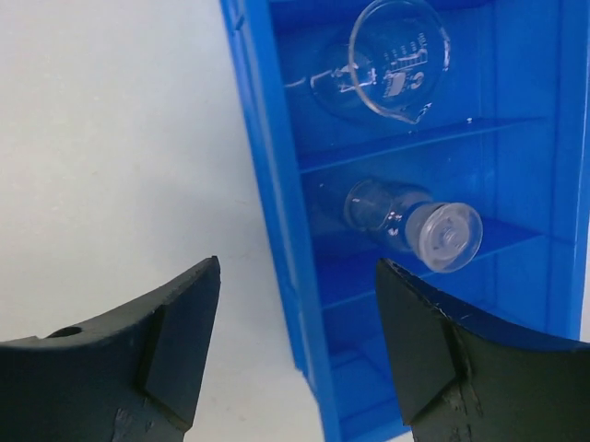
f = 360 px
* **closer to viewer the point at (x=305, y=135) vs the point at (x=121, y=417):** point at (x=121, y=417)
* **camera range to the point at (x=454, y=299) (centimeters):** 10
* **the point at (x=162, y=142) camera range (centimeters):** 23
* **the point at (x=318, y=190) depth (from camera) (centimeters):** 26
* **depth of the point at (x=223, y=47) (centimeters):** 22
